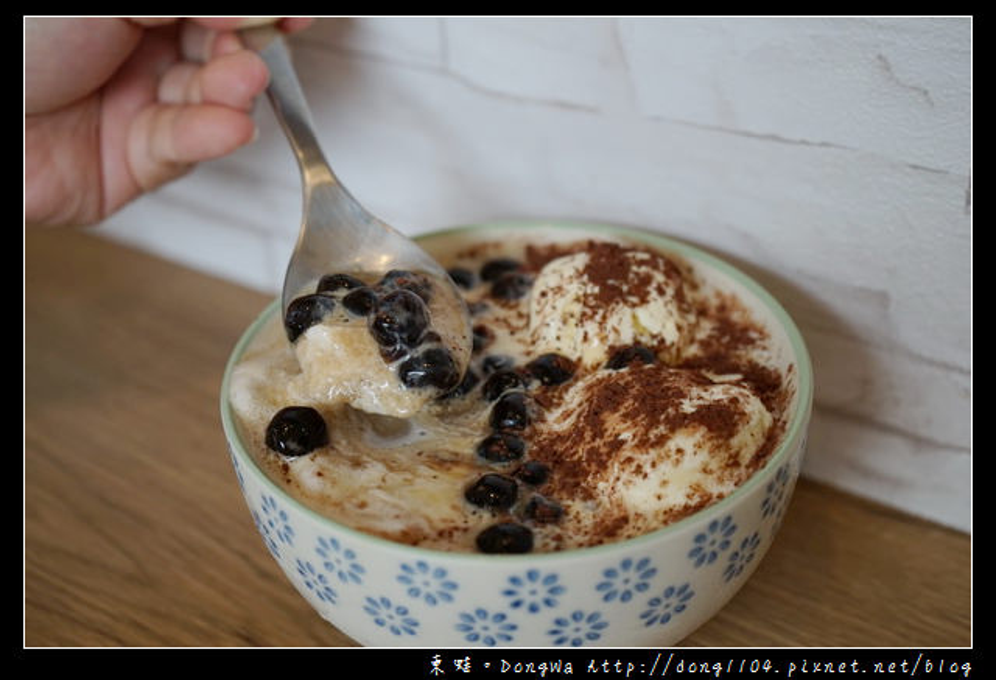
How far do you reckon the spot at <906, 290> is from the ceramic bowl at <539, 582> in cm?
=> Around 13.8 centimetres.
How far is the ice cream scoop at <609, 304> away from the dessert in bowl at <525, 442> in cm?
=> Somewhere around 4.6 centimetres.
The metal spoon is how far from the camera in cm?
=> The camera is 44.8 centimetres from the metal spoon.
depth from camera for the dessert in bowl at <525, 442>
(Unit: cm)
=> 39.9 centimetres.
What's the camera's distance to the ceramic bowl at <539, 582> in cm?
=> It's about 35.4 centimetres away.
How far does the ice cream scoop at <609, 304> lie from the point of view of this shot in cm?
=> That's 41.9 centimetres.
In the actual world, the spot at <86, 251> is how far from the metal spoon at <340, 209> in cm?
=> 19.7 centimetres
